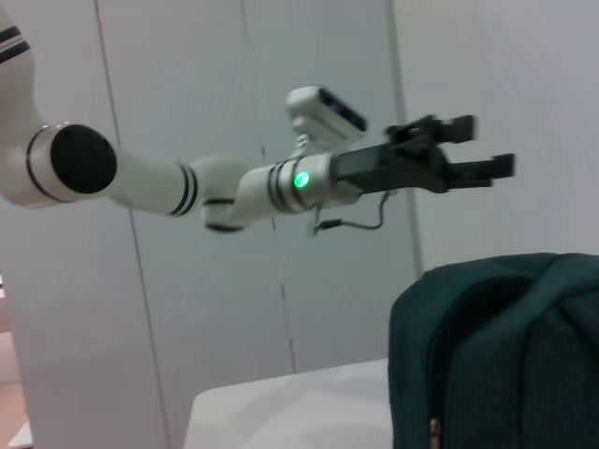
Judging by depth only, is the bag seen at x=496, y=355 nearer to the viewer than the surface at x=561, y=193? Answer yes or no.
Yes.

